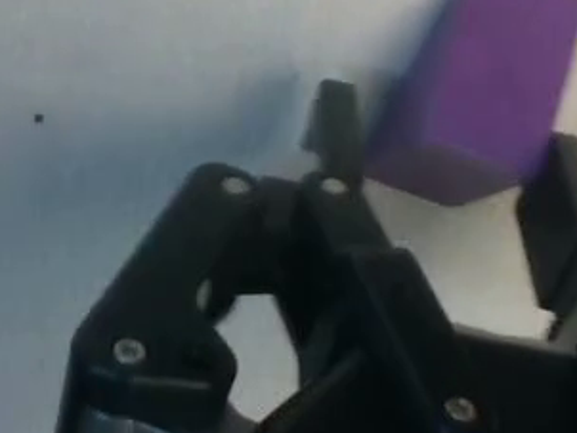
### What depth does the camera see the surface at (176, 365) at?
15.3 centimeters.

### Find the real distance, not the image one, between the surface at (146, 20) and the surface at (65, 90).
2.4 centimeters.

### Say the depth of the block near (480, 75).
23.4 centimeters.

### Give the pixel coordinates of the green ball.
No green ball visible.

